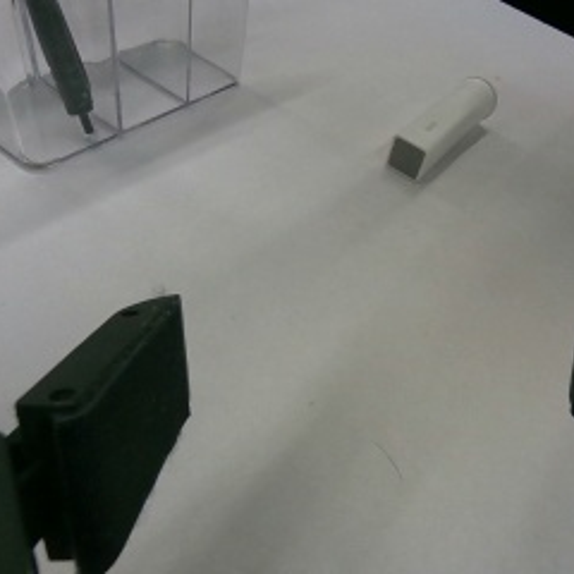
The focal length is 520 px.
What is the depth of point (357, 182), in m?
0.251
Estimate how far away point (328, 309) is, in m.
0.195
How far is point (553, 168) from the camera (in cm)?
30.3
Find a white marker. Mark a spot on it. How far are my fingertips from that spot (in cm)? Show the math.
Where the fingertips would meet: at (386, 317), depth ~ 11.2 cm
White marker: at (441, 127), depth ~ 26.1 cm
Forward = object depth - fingertip depth = 26.1 - 11.2 = 14.9 cm
Right of the fingertips ~ 4.2 cm
Down from the fingertips ~ -8.7 cm
Straight-line distance = sqrt(forward**2 + right**2 + down**2) = sqrt(14.9**2 + 4.2**2 + (-8.7)**2) = 17.8 cm
